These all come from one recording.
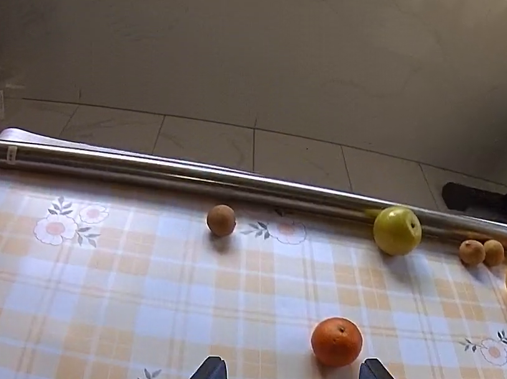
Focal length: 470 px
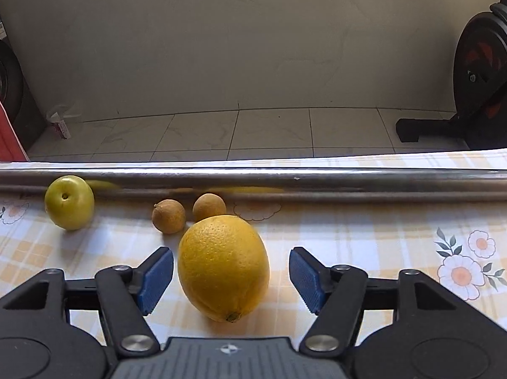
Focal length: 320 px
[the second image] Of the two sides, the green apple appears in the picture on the left.
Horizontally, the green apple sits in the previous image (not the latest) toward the right.
